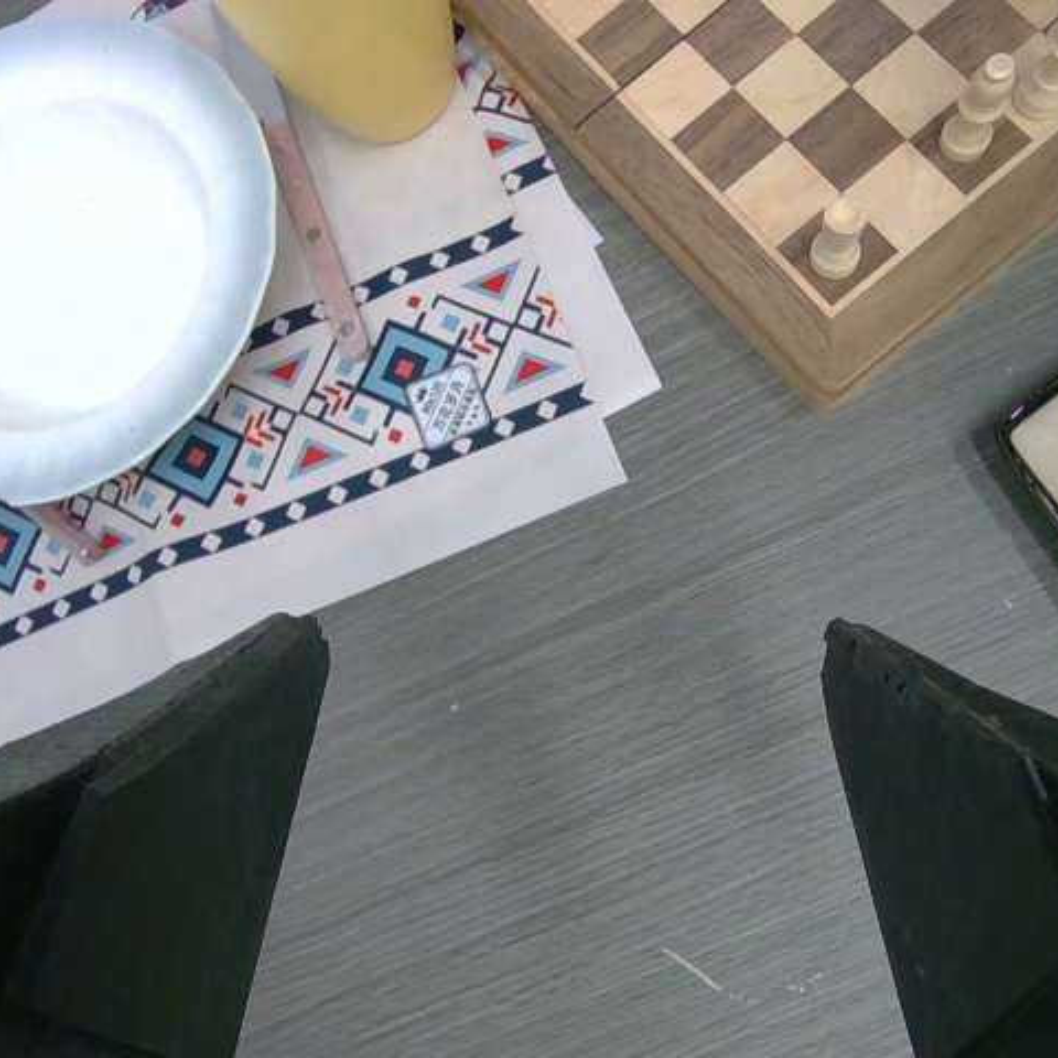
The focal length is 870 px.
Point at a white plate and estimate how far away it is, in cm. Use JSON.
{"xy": [82, 181], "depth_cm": 36.9}
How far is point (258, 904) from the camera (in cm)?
12.1
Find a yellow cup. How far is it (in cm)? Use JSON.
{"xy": [371, 65], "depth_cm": 31.1}
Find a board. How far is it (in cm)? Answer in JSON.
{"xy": [724, 115], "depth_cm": 31.9}
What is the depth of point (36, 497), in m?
0.318
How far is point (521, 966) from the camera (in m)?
0.308
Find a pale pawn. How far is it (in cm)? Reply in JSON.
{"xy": [968, 131], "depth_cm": 29.3}
